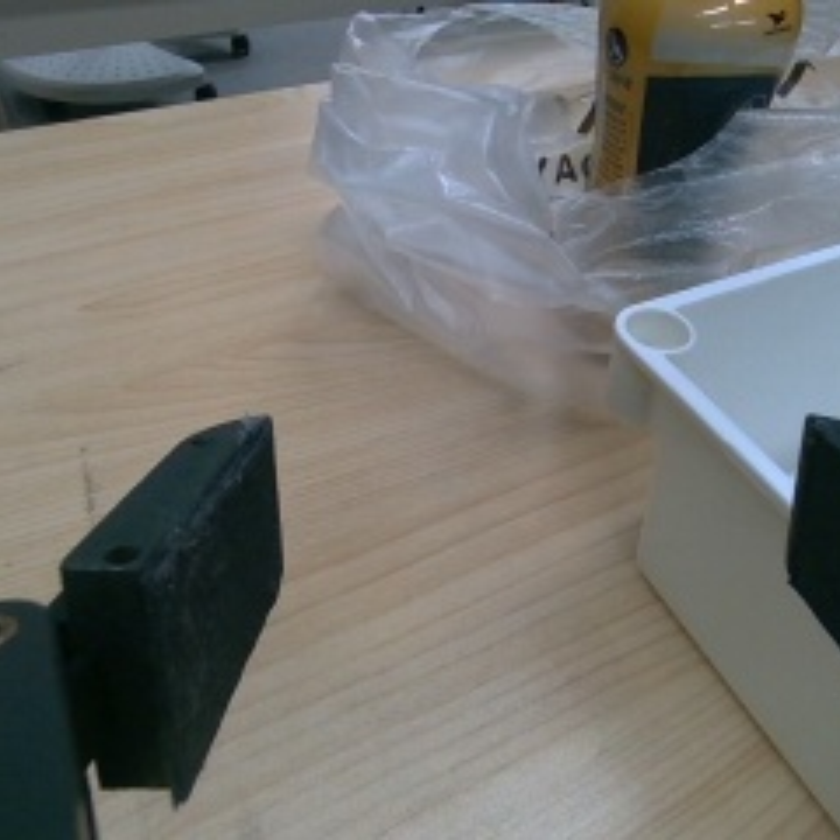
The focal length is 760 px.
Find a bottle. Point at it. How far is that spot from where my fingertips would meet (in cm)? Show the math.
Where the fingertips would meet: at (520, 470), depth ≈ 11.4 cm
Bottle: at (694, 54), depth ≈ 21.0 cm
Ahead = object depth − fingertip depth = 21.0 − 11.4 = 9.6 cm
Right of the fingertips ≈ 5.7 cm
Down from the fingertips ≈ -11.0 cm
Total distance = √(ahead² + right² + down²) = √(9.6² + 5.7² + (-11.0)²) = 15.7 cm
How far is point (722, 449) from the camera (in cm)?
15.9
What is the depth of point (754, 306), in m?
0.20
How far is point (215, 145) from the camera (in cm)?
41.0
